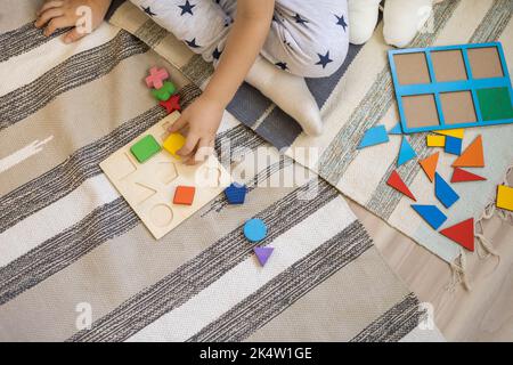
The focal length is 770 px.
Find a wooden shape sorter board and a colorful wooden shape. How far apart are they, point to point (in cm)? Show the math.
Wooden shape sorter board: at (163, 181), depth ≈ 105.6 cm
Colorful wooden shape: at (462, 234), depth ≈ 104.2 cm
Gap across the image ≈ 41.0 cm
Depth gap = 105.6 - 104.2 = 1.4 cm
Total distance = √(gap across the image² + depth gap²) = √(41.0² + 1.4²) = 41.0 cm
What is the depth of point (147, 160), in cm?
106.3
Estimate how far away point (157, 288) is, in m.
1.021
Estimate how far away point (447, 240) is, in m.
1.043
